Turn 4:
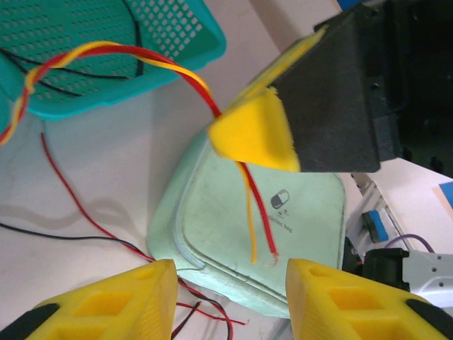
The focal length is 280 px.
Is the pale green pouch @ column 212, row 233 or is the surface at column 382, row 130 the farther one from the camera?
The pale green pouch @ column 212, row 233
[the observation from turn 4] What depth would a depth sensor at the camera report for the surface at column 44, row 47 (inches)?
13.2 in
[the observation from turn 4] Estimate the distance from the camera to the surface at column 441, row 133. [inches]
3.8 in
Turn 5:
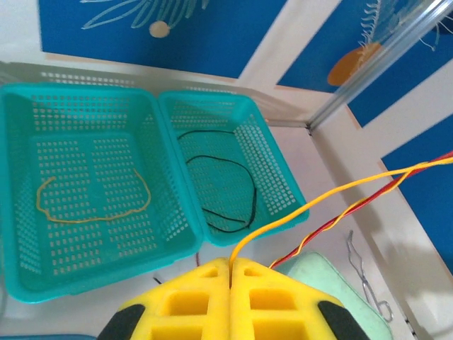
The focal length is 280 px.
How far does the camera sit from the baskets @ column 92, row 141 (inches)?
22.5 in
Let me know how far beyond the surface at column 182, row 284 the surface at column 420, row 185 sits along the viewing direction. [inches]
26.1 in
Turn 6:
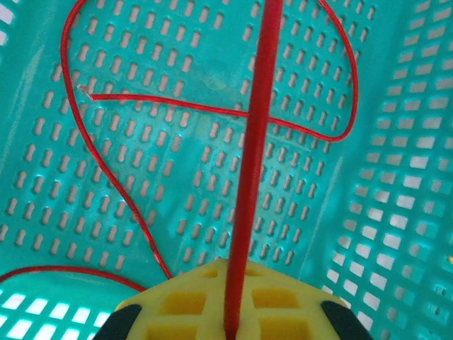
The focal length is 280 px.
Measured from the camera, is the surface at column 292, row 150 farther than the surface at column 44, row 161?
Yes
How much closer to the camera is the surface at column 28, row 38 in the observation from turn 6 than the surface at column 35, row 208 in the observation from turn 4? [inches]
5.8 in
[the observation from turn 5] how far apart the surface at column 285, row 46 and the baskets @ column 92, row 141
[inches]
18.9 in
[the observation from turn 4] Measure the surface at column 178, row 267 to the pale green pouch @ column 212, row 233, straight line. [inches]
2.5 in
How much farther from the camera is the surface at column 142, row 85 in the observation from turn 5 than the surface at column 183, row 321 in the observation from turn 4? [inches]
11.3 in
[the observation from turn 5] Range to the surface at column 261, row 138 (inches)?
27.3 in
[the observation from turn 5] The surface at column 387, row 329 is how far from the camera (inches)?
21.7 in
